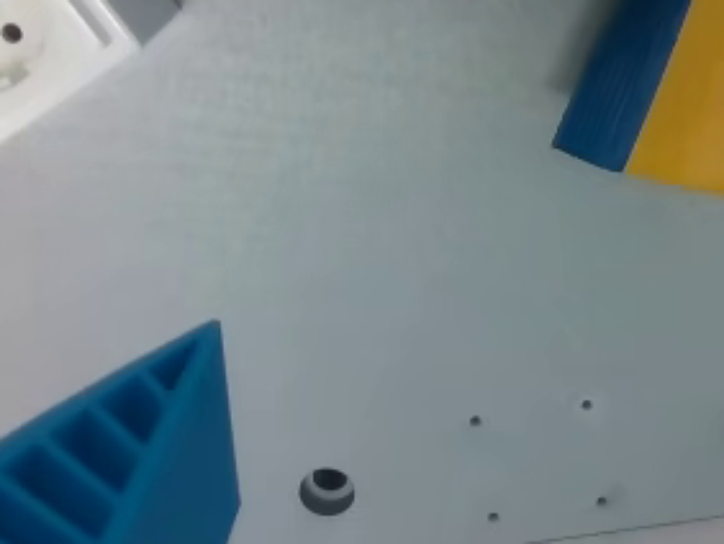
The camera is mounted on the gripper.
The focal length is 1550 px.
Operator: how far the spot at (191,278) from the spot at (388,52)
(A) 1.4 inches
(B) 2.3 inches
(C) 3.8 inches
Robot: (C)
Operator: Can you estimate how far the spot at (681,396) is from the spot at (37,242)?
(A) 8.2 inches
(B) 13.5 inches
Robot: (A)
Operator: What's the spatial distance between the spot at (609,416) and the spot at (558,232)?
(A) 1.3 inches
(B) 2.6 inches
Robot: (B)
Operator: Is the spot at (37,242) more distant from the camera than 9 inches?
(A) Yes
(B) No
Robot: (A)
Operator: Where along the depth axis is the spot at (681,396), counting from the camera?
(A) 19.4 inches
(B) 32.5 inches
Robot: (A)
